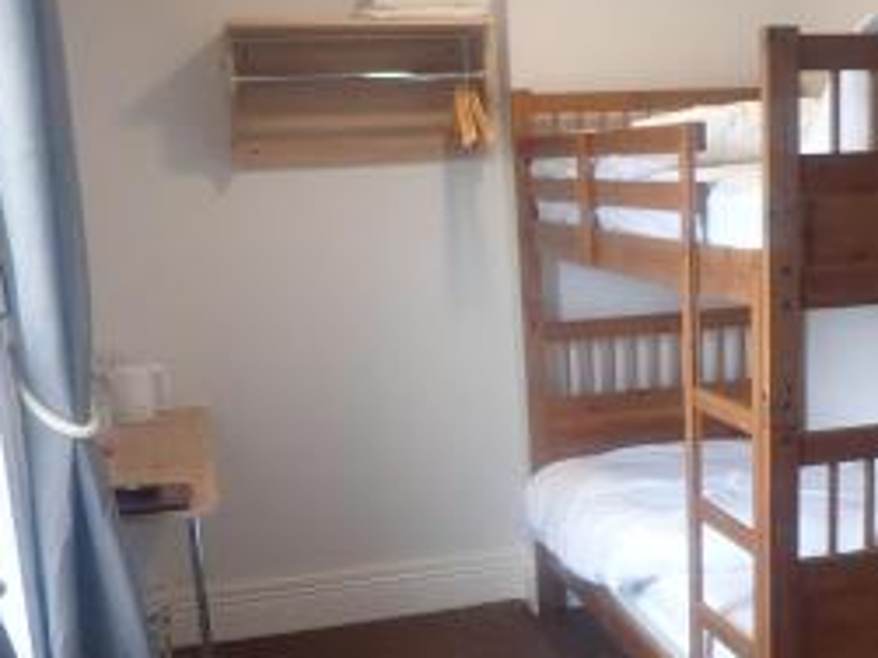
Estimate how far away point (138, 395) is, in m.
3.225
